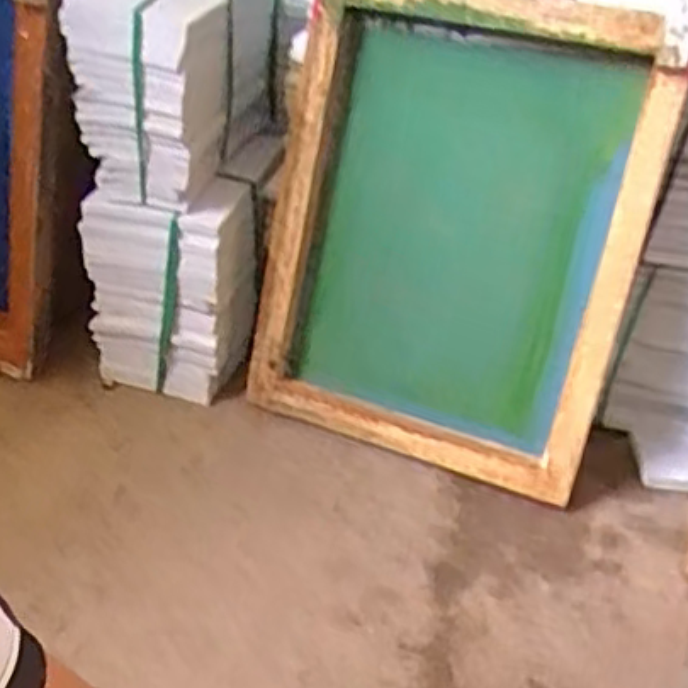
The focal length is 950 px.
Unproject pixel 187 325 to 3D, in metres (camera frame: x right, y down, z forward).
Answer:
(-0.167, -0.020, 1.007)

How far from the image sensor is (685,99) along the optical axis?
2.808 feet

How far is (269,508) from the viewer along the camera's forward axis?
0.93 metres

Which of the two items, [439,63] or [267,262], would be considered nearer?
[439,63]

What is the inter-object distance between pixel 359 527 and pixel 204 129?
17.85 inches

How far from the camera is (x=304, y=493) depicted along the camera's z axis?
0.95 metres

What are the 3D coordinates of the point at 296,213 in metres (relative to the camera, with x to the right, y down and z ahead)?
(-0.051, -0.138, 1.011)

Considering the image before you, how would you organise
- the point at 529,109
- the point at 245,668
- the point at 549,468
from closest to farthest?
the point at 245,668, the point at 529,109, the point at 549,468

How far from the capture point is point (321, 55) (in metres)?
0.98

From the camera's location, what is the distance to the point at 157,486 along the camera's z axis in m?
0.94

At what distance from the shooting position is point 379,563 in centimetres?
88.5

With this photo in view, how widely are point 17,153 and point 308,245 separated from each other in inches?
12.58

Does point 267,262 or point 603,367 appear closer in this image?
point 603,367

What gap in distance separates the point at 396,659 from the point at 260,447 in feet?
0.99

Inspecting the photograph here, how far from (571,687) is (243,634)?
10.93 inches

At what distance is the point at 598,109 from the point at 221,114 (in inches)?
16.31

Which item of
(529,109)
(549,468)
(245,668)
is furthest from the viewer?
(549,468)

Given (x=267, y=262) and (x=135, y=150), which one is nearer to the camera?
(x=135, y=150)

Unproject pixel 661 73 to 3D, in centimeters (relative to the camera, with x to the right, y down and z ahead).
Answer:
(26.0, -22.1, 80.6)

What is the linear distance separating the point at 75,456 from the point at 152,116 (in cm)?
35.1

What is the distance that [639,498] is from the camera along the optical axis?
3.218ft

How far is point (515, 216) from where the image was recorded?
3.291 ft

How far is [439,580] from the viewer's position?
0.88m
